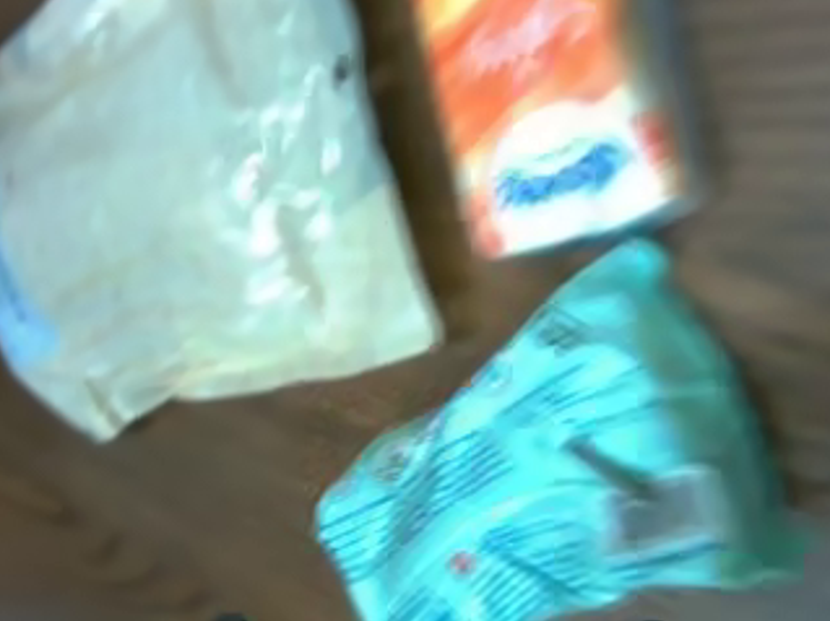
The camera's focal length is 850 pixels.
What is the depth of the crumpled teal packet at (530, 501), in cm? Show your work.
Actual size ≈ 11.2 cm
Endpoints: (351, 597), (744, 389)
Apparent size = √((744 − 351)² + (597 − 389)²) = 445 px
Distance from the camera = focal length × actual size / apparent size = 850 × 11.2 / 445 = 21.4 cm
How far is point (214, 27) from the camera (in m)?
0.24
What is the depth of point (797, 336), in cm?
18.3
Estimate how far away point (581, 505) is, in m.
0.20
